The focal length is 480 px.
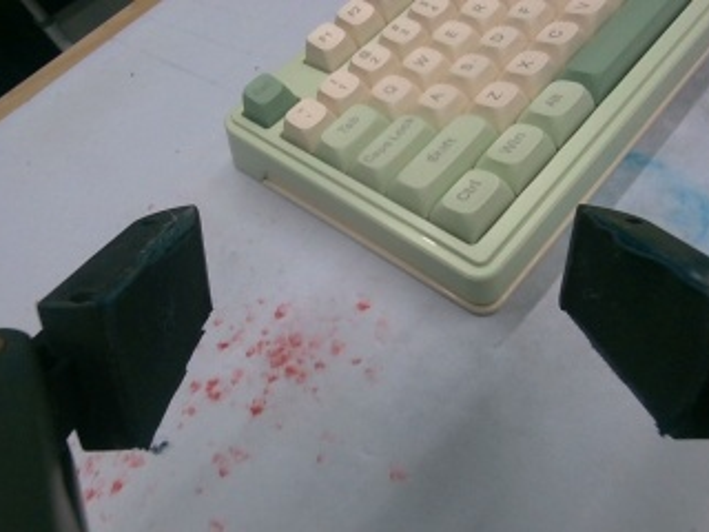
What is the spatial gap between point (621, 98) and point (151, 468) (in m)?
0.201

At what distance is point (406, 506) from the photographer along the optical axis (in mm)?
131

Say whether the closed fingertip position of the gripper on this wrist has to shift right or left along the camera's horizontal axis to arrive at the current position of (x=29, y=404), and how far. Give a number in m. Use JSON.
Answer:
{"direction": "left", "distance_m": 0.046}

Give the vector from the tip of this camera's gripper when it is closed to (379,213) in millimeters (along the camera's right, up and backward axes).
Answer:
(2, 13, -56)

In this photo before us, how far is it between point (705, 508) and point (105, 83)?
1.275 feet

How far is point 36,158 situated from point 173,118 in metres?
0.098

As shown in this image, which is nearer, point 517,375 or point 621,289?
point 621,289

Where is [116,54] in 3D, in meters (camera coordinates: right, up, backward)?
(-0.177, 0.158, -0.359)

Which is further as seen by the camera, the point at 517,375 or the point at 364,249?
the point at 364,249

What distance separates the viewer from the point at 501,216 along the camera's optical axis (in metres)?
0.152

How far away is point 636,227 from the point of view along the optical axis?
88mm

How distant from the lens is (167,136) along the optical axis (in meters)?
0.274

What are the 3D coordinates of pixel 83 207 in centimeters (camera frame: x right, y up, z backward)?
(-14.5, 3.1, -25.9)

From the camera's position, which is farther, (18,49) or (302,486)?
(18,49)

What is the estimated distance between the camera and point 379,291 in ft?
0.569

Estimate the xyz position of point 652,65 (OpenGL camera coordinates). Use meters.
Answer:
(0.105, 0.070, -0.166)

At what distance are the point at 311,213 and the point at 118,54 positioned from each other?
25.9cm

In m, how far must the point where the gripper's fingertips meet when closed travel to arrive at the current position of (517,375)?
0.066

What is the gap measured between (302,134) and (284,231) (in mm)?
42

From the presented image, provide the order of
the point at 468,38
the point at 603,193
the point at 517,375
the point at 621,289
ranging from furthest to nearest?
the point at 468,38, the point at 603,193, the point at 517,375, the point at 621,289

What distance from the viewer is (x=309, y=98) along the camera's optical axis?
190 millimetres

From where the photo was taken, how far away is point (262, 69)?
11.21 inches

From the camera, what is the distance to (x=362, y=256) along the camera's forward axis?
185 mm

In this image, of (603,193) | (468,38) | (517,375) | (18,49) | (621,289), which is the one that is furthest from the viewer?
(18,49)

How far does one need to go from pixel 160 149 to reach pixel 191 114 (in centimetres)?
2.9

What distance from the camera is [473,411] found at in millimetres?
140

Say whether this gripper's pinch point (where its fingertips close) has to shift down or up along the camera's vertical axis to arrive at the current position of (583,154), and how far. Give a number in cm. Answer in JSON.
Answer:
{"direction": "up", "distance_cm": 3.2}
